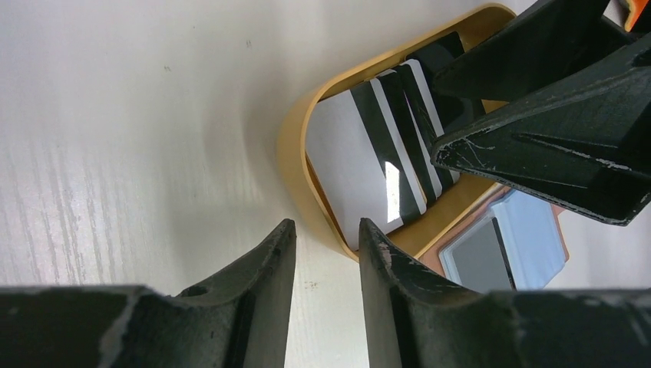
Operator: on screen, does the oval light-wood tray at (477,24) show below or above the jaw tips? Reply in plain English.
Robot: The oval light-wood tray at (477,24) appears above the jaw tips in the image.
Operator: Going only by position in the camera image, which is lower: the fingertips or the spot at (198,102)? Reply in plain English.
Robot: In the camera image, the fingertips appear lower than the spot at (198,102).
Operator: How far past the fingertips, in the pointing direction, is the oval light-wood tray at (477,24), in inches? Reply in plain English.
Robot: Along the gripper's pointing direction, the oval light-wood tray at (477,24) lies ahead of the fingertips by 6 inches.
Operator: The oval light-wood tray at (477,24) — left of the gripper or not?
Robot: no
